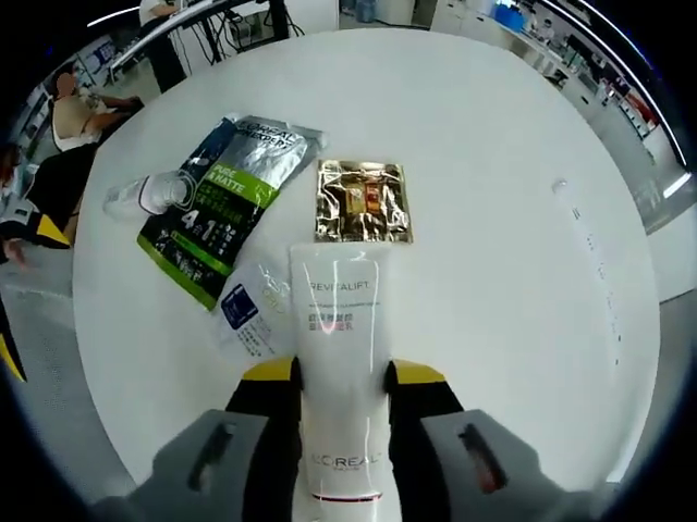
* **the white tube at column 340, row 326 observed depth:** 11.4 centimetres
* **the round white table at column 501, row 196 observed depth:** 16.0 centimetres
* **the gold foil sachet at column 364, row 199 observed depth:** 15.2 centimetres
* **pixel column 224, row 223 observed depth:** 14.3 centimetres
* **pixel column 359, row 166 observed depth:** 16.0 centimetres
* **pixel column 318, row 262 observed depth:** 13.4 centimetres
